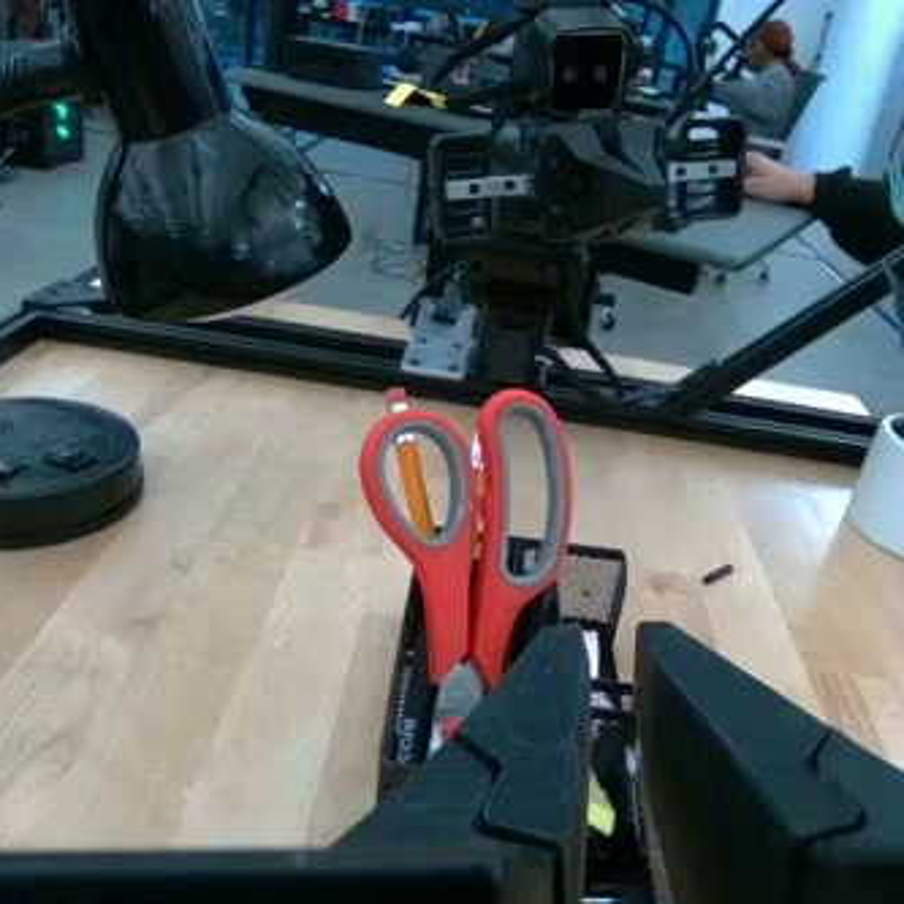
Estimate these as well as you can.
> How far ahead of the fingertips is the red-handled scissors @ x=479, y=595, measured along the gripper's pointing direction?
roughly 17.4 centimetres
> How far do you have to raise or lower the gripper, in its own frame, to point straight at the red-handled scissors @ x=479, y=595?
down: 7.8 centimetres
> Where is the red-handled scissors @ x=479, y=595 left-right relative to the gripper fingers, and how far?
left: 2.5 centimetres
